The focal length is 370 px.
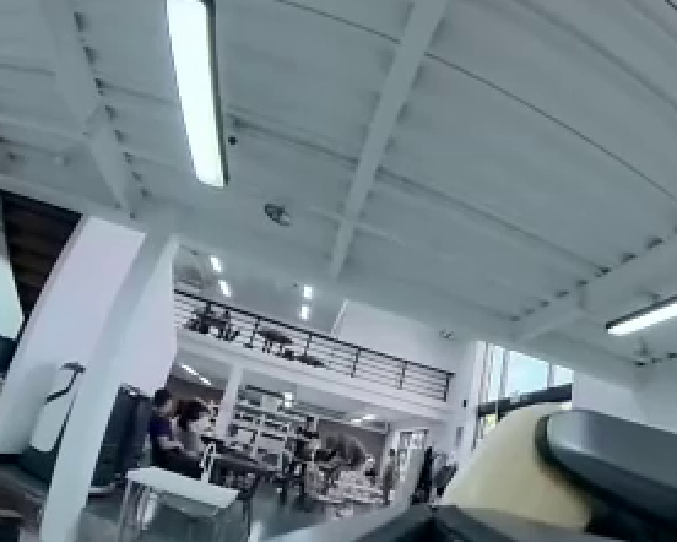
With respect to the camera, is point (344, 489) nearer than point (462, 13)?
No

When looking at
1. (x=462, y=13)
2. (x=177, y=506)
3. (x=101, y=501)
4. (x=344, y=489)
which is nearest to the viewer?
(x=462, y=13)

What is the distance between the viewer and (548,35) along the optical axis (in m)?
1.27

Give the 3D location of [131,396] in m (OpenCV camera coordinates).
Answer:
(-2.100, 1.165, 3.452)

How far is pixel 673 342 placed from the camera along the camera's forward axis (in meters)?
2.86

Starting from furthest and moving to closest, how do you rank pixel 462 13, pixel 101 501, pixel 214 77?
pixel 101 501 > pixel 214 77 > pixel 462 13

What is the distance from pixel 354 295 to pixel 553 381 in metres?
3.49

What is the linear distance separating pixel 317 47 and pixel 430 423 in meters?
4.67

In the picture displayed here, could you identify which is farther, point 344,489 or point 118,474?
point 344,489

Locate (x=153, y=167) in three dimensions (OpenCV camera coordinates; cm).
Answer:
(-150.7, -84.9, 298.2)

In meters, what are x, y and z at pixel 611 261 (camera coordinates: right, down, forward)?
(1.976, -0.133, 2.259)

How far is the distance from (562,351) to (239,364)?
4031 mm

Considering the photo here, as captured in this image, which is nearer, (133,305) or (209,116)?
(209,116)

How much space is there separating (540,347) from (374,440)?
103.75 inches

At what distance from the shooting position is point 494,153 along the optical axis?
1.90 metres

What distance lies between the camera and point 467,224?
249.0 cm

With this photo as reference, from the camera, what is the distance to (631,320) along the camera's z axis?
2168 millimetres

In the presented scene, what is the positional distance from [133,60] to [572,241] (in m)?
3.01

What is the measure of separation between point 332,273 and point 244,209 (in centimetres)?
92.1

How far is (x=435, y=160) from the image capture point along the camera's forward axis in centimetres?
209.3

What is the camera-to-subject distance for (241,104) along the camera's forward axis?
216.9 cm

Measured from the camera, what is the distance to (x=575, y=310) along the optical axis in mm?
2625

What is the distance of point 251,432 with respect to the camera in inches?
186.22
